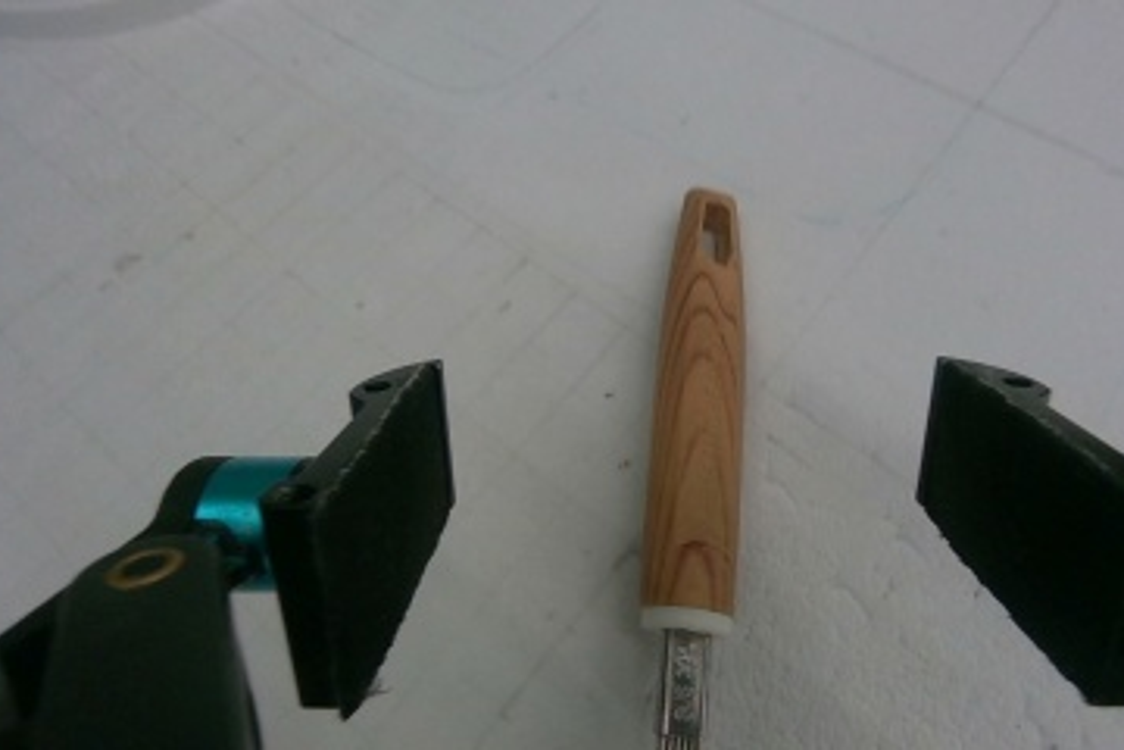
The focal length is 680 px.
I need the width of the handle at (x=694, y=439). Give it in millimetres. About 20 mm, judging by the image.
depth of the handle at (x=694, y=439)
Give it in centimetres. That's 15.1 cm.
